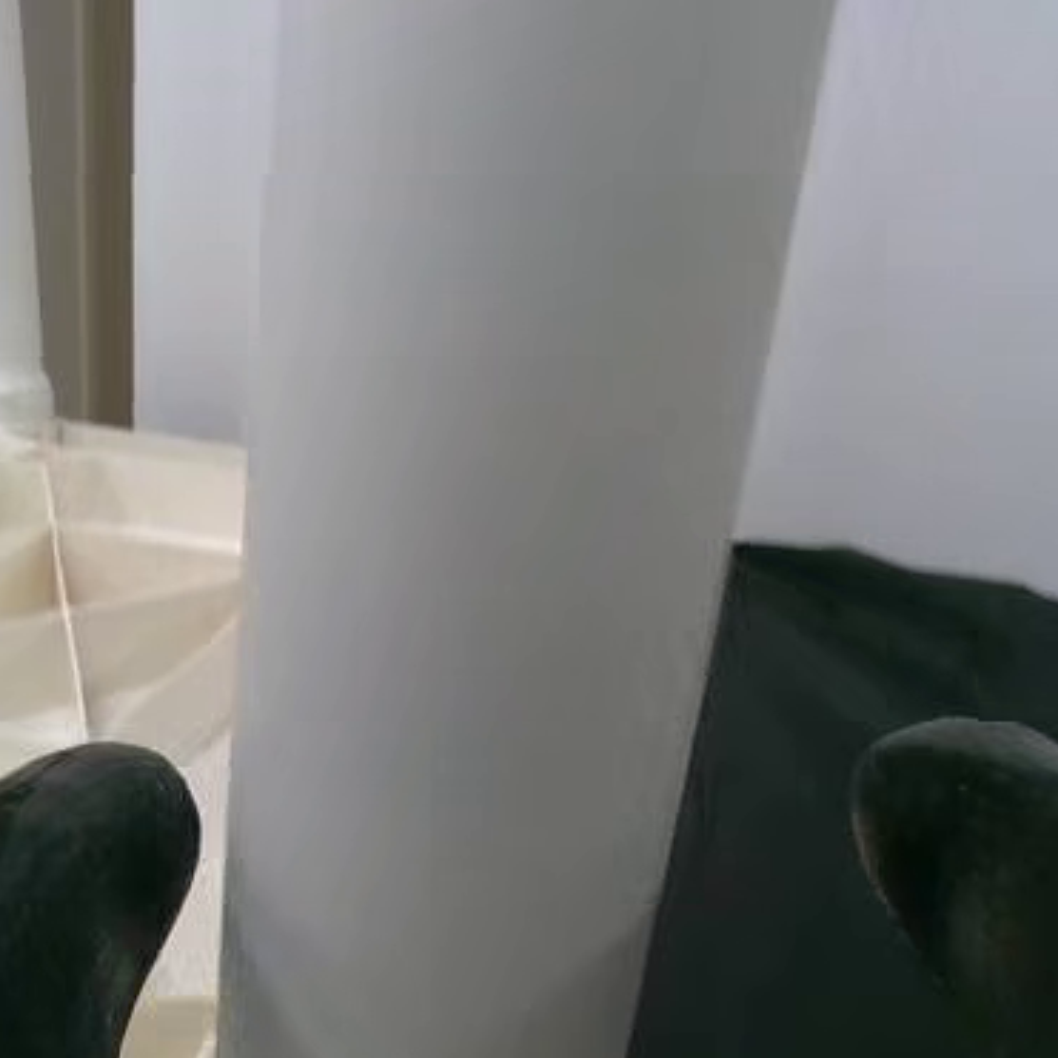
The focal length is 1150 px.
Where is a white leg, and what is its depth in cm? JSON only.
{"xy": [534, 189], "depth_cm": 6.9}
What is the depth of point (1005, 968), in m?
0.077
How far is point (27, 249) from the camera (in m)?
0.572
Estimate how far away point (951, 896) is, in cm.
8.4
